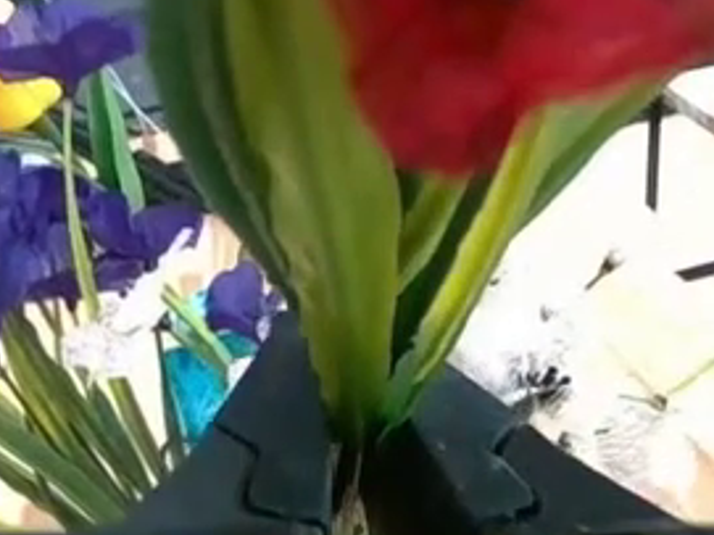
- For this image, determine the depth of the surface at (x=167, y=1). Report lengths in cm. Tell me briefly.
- Somewhere near 6.7 cm.
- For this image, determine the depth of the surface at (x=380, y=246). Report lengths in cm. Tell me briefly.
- Somewhere near 7.6 cm.
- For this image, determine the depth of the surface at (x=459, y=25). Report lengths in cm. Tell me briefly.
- Somewhere near 6.7 cm.
